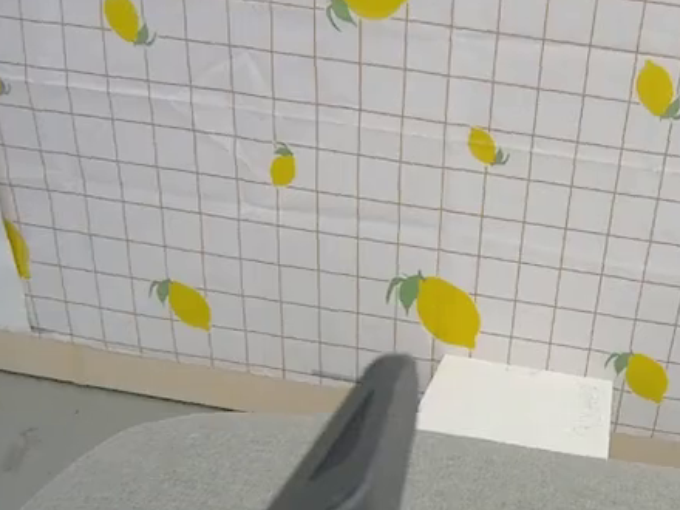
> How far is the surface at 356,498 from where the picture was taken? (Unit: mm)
It's 84 mm away.
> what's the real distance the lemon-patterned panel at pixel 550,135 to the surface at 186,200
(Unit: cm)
I'd say 45.7 cm.
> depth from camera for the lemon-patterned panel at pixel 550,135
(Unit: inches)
Looks like 32.5 in.
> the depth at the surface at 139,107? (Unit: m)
It's roughly 0.985 m from the lens.
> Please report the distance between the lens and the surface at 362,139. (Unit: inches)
Somewhere near 35.6 in.
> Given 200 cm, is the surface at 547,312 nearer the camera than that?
Yes.
